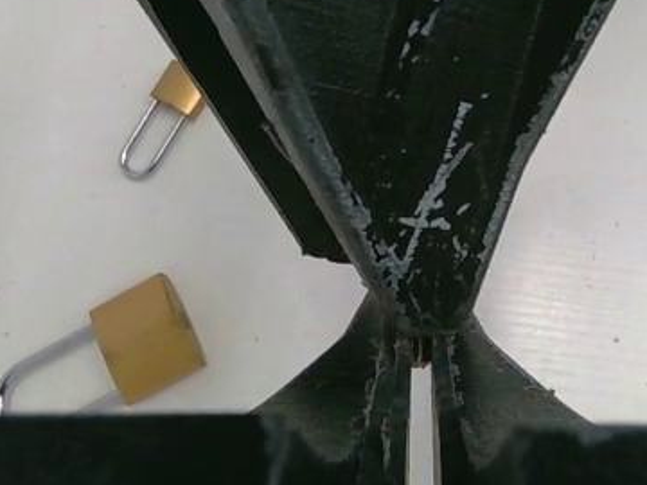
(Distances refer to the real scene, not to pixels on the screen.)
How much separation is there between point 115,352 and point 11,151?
5.94 inches

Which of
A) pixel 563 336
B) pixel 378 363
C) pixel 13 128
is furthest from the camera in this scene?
pixel 13 128

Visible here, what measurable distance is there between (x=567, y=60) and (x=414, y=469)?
0.31 m

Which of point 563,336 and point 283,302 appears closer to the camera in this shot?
point 563,336

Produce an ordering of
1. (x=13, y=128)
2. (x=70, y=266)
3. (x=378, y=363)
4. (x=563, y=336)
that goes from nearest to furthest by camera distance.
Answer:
(x=378, y=363), (x=563, y=336), (x=70, y=266), (x=13, y=128)

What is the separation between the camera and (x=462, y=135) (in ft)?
0.31

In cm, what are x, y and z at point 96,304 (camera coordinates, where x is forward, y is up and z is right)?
(42.1, -3.4, -12.6)

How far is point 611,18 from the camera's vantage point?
39.3cm

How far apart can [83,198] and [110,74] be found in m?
0.08

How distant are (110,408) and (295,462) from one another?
1.274 ft

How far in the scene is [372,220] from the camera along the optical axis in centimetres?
9.4

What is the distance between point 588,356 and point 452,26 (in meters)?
0.31

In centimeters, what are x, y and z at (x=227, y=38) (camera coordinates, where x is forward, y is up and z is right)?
(8.2, 2.3, -1.1)

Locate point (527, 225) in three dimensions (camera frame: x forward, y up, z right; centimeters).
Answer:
(37.8, 0.9, 11.3)

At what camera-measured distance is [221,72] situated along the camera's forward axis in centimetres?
11.4

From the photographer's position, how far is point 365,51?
8.5 cm

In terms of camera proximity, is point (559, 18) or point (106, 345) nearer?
point (559, 18)

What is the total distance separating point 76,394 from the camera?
41.1 centimetres

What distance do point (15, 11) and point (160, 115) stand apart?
0.13 m

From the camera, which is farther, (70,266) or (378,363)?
(70,266)

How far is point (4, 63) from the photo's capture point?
1.540ft

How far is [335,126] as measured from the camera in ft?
0.28

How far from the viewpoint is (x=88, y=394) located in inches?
16.13
